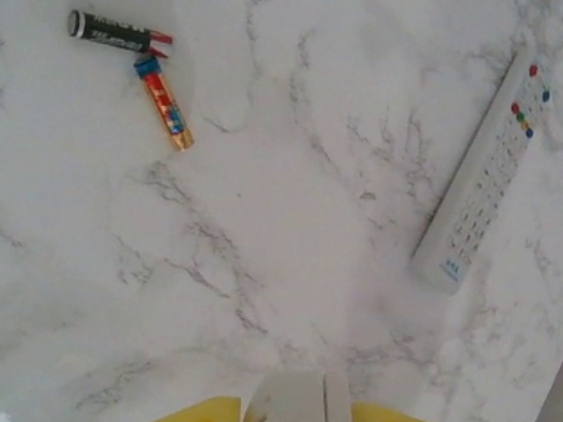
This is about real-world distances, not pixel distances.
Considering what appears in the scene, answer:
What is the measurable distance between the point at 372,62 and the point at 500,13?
0.130 m

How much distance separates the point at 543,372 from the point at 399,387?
0.260 metres

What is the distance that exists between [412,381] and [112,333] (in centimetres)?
26.4

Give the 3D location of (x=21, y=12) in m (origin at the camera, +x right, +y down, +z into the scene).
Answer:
(-0.097, -0.073, 0.220)

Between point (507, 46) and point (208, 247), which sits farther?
point (507, 46)

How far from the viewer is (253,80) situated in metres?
0.291

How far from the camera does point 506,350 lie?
53.7 cm

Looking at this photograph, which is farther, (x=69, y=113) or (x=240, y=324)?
(x=240, y=324)

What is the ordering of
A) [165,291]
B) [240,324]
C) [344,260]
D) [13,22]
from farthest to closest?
1. [344,260]
2. [240,324]
3. [165,291]
4. [13,22]

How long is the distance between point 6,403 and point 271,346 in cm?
14.7

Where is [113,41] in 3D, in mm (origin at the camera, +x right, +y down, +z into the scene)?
(-67, -67, 236)

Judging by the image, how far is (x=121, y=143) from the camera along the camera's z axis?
25.5 centimetres

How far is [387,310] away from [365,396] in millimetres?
66

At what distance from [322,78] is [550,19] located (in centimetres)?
23.7

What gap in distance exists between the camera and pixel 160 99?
253 millimetres

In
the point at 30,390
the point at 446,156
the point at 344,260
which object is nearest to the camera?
the point at 30,390

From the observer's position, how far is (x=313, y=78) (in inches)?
12.38

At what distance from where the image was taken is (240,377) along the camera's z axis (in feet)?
1.081

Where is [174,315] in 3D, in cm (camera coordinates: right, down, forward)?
(-5.5, 5.3, 29.2)

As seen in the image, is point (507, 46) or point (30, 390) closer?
point (30, 390)

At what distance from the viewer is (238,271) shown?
312mm

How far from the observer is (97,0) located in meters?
0.237

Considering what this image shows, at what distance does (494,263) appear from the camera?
48.2 centimetres
